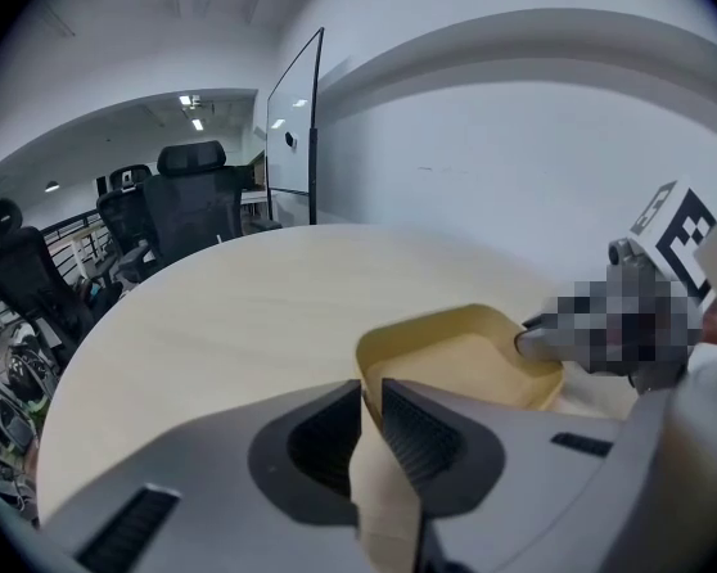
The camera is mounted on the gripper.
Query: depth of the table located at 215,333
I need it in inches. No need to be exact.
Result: approx. 8 inches
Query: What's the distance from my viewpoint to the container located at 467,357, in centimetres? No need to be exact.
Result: approx. 15 centimetres
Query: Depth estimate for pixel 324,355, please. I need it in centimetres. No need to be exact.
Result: approx. 20 centimetres
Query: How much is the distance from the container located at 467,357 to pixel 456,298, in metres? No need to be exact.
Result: approx. 0.18 metres
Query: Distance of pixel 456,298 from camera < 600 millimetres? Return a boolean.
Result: true
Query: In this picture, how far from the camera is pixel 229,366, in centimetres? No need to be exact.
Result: approx. 17 centimetres
